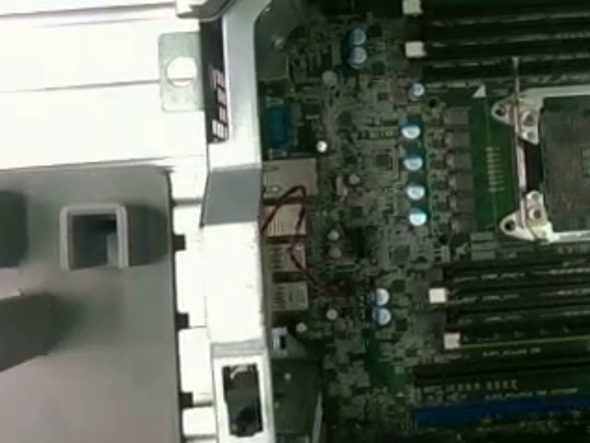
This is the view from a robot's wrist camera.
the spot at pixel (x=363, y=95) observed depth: 35.6cm
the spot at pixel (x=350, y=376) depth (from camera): 35.8cm
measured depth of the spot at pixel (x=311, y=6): 35.8cm
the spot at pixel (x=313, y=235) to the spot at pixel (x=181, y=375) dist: 9.9cm
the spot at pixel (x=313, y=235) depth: 35.7cm
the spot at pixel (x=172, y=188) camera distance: 38.2cm
